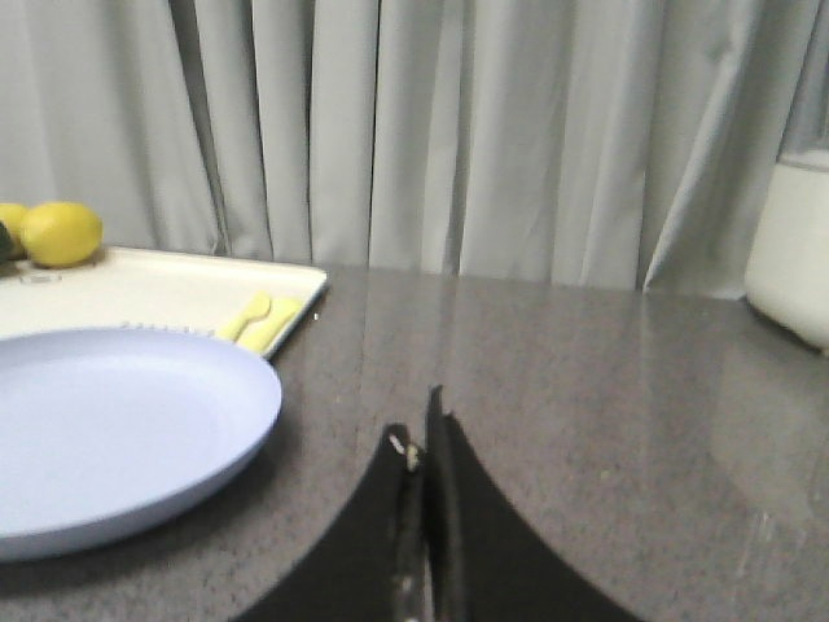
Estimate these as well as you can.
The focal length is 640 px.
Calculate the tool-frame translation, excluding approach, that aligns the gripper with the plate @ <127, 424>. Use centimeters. left: 17.7 centimeters and down: 13.9 centimeters
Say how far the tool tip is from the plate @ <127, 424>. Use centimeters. 32.8 centimeters
